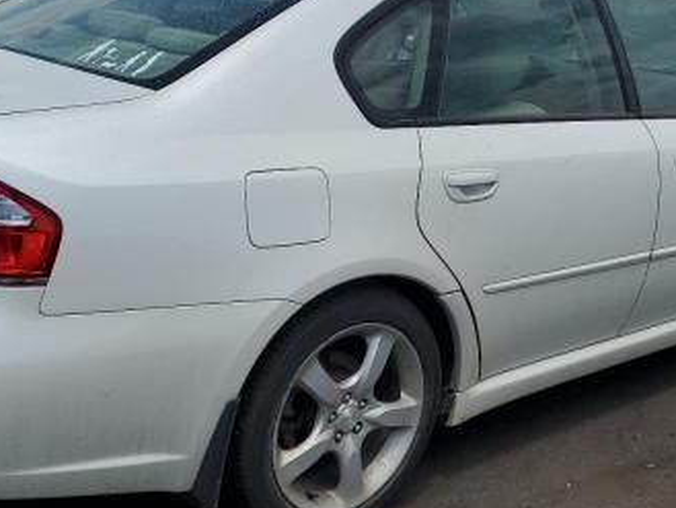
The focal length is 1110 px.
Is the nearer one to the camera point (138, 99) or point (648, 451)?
point (138, 99)

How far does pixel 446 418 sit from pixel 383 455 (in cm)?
26

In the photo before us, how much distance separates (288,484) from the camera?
2.82 metres

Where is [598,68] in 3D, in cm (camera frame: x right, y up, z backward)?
(83, 59, -355)

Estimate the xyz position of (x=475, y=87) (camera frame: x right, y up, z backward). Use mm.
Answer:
(388, 470, -3142)

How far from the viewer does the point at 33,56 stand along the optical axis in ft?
9.78

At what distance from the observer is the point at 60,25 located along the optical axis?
3.21 meters

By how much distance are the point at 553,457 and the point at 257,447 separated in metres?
1.27

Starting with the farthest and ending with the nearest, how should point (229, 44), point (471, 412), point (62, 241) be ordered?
point (471, 412), point (229, 44), point (62, 241)

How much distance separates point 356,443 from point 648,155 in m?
1.36

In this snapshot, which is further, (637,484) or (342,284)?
(637,484)

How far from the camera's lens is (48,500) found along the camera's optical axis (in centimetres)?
302

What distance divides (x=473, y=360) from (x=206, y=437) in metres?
0.92

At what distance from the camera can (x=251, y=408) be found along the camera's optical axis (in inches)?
104

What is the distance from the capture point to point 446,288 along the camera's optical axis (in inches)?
117

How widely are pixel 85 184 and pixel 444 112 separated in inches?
44.0

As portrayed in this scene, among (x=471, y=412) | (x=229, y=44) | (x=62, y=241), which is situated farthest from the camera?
(x=471, y=412)

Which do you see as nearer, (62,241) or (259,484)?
(62,241)

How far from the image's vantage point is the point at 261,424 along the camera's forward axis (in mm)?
2665

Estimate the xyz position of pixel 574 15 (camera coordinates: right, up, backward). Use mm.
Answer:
(746, 755, -3532)

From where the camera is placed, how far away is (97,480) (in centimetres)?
250

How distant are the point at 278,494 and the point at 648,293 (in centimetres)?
154

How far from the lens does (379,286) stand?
112 inches
